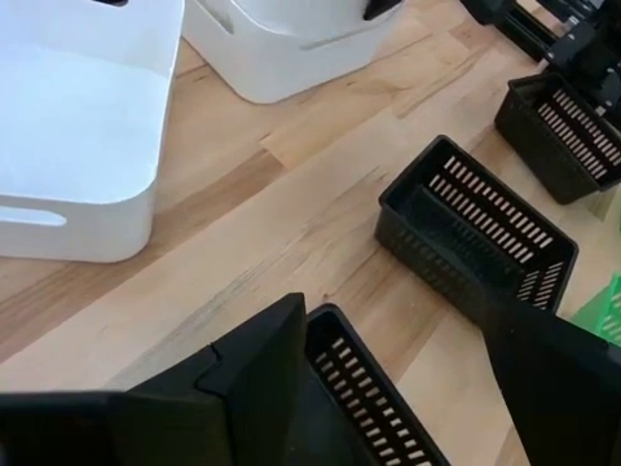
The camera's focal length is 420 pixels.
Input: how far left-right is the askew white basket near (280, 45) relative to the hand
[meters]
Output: left: 0.069 m
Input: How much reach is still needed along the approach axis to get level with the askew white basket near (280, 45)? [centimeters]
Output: approx. 26.2 cm
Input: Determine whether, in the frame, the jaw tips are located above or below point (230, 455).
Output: above
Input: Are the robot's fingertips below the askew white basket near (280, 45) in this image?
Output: yes
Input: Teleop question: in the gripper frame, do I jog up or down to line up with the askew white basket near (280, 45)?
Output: up
